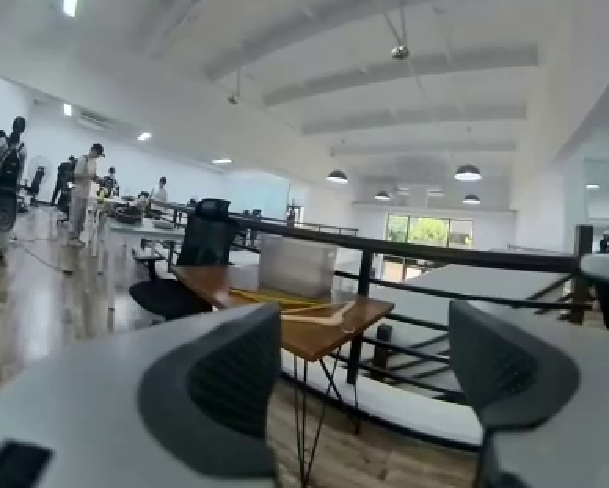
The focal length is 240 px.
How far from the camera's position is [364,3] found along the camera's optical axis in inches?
70.98

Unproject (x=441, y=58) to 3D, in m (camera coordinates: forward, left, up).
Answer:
(2.437, -1.963, 2.769)

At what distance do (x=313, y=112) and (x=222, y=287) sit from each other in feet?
16.558

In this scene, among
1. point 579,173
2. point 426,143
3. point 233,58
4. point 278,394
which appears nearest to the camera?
point 278,394

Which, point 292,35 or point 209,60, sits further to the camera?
point 209,60

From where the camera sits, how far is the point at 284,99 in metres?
4.498

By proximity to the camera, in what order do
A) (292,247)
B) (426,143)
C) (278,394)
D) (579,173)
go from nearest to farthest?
(292,247) → (278,394) → (579,173) → (426,143)

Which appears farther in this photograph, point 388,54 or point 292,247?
point 388,54

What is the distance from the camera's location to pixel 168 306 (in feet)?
4.872

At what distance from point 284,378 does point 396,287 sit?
3.159 feet

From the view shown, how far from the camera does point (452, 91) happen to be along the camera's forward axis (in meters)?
3.018

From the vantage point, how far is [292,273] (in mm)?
1113

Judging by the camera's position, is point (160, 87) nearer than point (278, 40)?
No

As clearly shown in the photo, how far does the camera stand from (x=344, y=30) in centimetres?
235.5

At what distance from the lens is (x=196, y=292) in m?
1.041

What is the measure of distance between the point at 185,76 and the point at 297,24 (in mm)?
2570

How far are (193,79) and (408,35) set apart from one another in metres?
3.990

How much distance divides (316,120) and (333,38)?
2.747 meters

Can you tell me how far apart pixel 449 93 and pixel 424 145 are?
5.428ft

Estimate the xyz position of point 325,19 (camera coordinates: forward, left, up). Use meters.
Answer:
(2.173, -0.099, 2.793)

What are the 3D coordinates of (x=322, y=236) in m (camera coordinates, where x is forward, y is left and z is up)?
(1.512, -0.111, 0.048)

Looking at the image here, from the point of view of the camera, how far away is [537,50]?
1503 mm

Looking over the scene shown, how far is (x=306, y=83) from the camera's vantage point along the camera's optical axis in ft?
13.292
